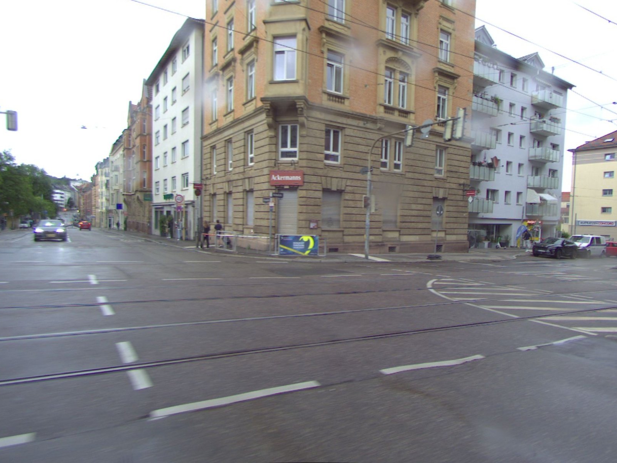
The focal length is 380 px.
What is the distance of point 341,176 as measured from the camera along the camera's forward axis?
69.3ft

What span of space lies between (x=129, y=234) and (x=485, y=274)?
35.1 metres

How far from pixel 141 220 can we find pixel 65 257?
41380mm

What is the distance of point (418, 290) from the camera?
901 centimetres

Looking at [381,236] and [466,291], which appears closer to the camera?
[466,291]

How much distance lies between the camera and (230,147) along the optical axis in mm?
24213

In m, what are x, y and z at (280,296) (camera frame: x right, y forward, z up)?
(-0.55, 7.54, -1.25)

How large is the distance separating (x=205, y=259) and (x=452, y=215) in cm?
1893

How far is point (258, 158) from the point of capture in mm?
20687

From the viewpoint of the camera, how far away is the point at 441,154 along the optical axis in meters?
26.1

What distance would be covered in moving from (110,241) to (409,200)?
61.1ft

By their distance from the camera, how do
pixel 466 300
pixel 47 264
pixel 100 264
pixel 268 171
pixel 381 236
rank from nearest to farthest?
pixel 466 300, pixel 47 264, pixel 100 264, pixel 268 171, pixel 381 236

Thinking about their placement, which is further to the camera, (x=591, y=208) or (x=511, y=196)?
(x=591, y=208)

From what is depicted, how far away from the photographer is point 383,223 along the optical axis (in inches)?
925

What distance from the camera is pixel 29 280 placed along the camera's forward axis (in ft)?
25.9

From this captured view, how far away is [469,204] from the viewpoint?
3146 centimetres

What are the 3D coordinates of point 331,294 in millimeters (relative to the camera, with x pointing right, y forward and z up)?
(494, 8040, -1284)

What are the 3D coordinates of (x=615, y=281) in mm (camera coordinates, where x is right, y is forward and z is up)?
(10143, 12375, -1565)

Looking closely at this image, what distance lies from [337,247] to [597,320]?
15.0 m

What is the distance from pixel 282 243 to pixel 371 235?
22.8 ft

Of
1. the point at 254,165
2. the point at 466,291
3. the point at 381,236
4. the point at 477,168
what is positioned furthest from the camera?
the point at 477,168

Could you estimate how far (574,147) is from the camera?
63.5m

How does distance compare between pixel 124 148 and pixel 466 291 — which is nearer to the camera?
pixel 466 291
